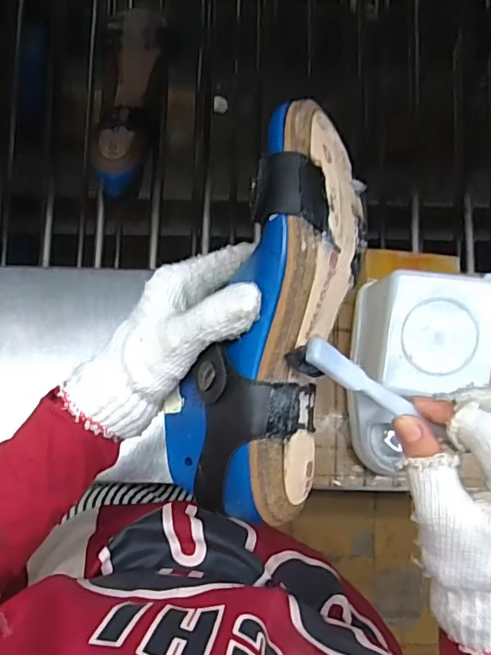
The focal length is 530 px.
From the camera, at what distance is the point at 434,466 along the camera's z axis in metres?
0.280

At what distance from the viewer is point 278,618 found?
27.1 centimetres

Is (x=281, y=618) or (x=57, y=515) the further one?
(x=57, y=515)

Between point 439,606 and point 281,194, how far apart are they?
24.1 cm

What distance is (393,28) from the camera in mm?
1005

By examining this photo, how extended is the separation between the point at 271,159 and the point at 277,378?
4.28 inches

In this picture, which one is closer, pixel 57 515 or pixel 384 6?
pixel 57 515

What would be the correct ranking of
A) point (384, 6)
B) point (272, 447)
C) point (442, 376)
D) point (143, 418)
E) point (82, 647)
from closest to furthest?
point (82, 647), point (272, 447), point (143, 418), point (442, 376), point (384, 6)

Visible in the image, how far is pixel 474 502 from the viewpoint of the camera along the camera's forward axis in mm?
282

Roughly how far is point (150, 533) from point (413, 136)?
933 mm

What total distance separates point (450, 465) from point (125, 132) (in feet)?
1.685

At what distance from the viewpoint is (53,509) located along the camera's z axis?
328mm

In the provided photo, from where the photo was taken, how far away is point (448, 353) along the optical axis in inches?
18.69

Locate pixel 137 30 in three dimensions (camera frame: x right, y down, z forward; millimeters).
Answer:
(-130, -338, 667)

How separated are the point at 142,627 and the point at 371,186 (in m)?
0.983

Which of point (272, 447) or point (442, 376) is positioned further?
point (442, 376)

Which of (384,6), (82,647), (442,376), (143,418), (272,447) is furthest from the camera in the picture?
(384,6)

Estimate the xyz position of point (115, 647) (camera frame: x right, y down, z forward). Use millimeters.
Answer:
(-56, 139, 211)

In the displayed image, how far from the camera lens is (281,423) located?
0.905ft

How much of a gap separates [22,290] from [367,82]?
746 mm

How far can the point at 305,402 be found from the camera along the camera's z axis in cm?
29.6

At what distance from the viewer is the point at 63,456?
1.042ft

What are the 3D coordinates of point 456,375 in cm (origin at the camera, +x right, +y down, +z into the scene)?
(17.8, 4.5, 47.0)
